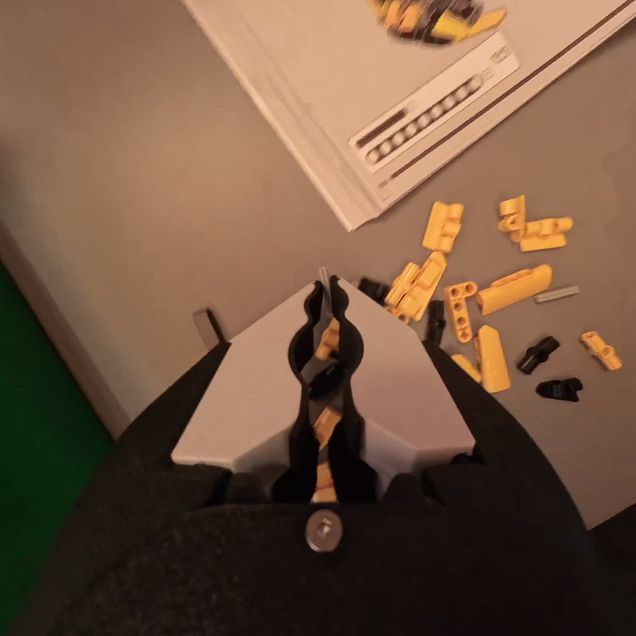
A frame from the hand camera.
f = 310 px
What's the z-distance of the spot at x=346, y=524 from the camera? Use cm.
about 5.2 cm
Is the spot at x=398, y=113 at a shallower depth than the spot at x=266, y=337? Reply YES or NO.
NO
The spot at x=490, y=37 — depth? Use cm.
about 15.1 cm
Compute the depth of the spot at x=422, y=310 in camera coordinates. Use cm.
about 16.9 cm
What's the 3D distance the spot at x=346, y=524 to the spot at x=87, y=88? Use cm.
about 21.8 cm
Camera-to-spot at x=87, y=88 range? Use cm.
about 15.9 cm
